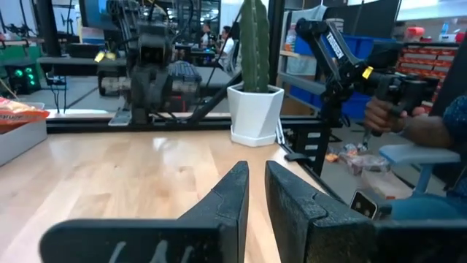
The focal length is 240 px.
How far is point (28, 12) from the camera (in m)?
4.175
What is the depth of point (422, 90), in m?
0.551
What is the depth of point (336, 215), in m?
0.059
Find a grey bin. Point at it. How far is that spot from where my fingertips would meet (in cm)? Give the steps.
Where the fingertips would meet: pixel (257, 175), depth ≈ 11.0 cm
Grey bin: pixel (25, 137), depth ≈ 49.0 cm
Forward = object depth - fingertip depth = 49.0 - 11.0 = 38.0 cm
Right of the fingertips ≈ -45.1 cm
Down from the fingertips ≈ -1.1 cm
Total distance = √(forward² + right² + down²) = √(38.0² + (-45.1)² + (-1.1)²) = 59.0 cm
